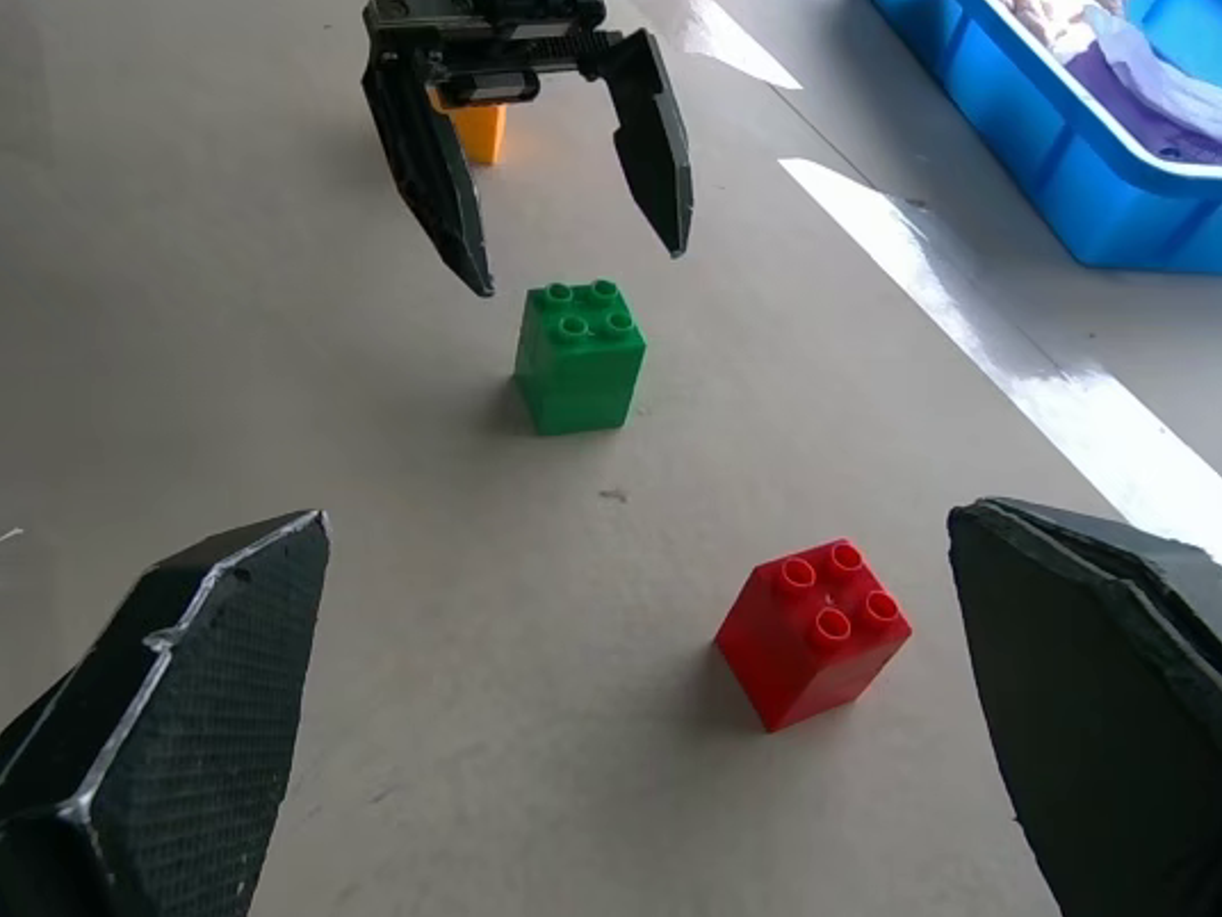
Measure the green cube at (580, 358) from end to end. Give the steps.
Physical size ≈ 4.6 cm
Edge pixels: (580, 286), (580, 429)
Apparent size = 429 − 286 = 143 px
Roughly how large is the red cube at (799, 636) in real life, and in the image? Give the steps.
Physical size ≈ 4.5 cm
Edge pixels: (737, 674), (883, 586)
Apparent size = √((883 − 737)² + (674 − 586)²) = 170 px
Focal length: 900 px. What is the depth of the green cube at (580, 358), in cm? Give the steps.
Depth = focal length × physical size ÷ apparent size = 900 × 4.6 ÷ 143 = 29.0 cm
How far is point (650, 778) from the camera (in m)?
0.217
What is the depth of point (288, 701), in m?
0.088
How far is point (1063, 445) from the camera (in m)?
0.341
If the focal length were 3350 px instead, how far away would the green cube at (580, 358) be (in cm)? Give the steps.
Depth = focal length × physical size ÷ apparent size = 3350 × 4.6 ÷ 143 = 107.8 cm
